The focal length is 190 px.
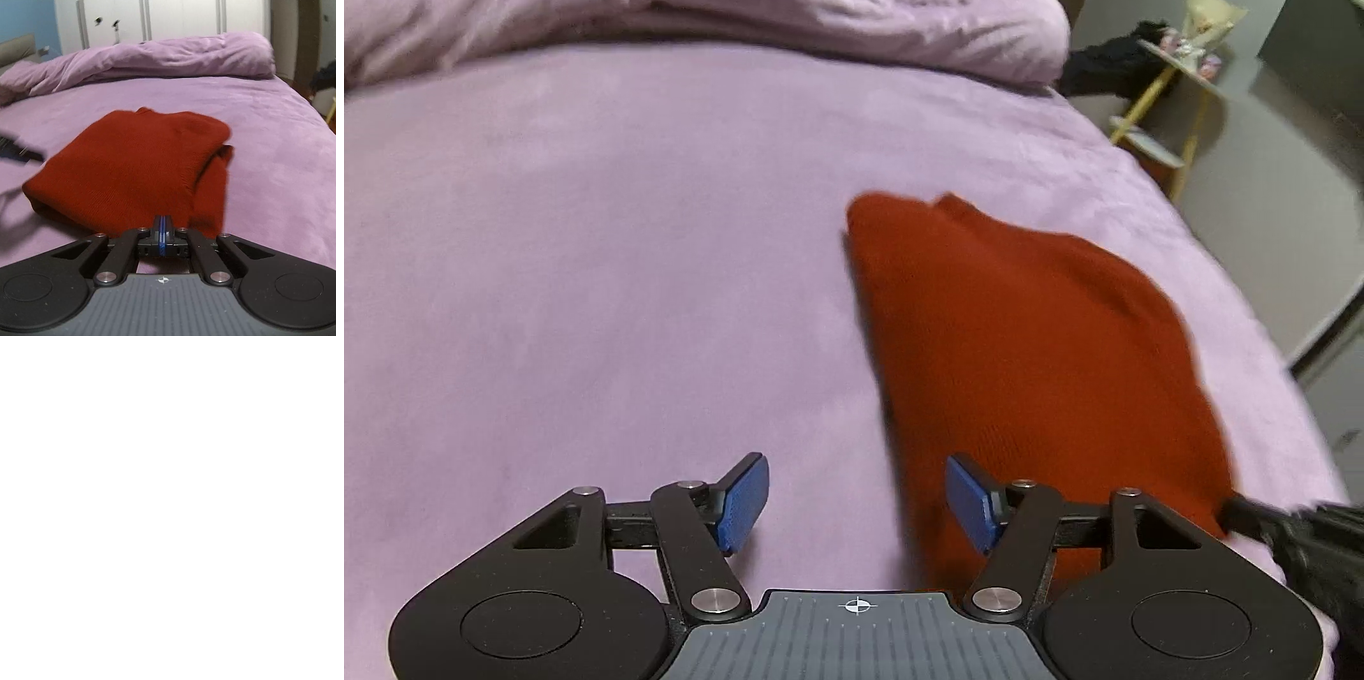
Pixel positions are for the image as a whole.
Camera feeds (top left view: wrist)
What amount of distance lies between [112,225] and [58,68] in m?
1.02

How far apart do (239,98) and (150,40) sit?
180.1 cm

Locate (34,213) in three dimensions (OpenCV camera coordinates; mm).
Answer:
(-182, 61, 211)

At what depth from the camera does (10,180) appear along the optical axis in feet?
0.94

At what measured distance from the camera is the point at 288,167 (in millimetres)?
248

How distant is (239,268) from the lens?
2.48 inches

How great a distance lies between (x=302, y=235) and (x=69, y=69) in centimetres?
104.4

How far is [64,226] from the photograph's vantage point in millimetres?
191

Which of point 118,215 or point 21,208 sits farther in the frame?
point 21,208

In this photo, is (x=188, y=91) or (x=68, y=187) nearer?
(x=68, y=187)

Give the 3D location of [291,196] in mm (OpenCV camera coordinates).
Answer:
(156, 34, 205)

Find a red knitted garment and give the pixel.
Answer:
[135,167]

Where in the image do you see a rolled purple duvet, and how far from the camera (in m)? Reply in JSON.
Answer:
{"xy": [147, 62], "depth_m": 0.698}

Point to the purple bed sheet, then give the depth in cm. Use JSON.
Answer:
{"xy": [277, 181], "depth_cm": 22.9}

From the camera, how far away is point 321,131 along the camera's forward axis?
12.80 inches

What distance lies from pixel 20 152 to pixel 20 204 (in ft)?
0.35

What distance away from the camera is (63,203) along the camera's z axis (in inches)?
6.95

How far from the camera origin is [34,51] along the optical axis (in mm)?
1340

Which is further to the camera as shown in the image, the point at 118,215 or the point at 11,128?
the point at 11,128

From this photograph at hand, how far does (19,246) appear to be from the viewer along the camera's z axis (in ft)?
0.55
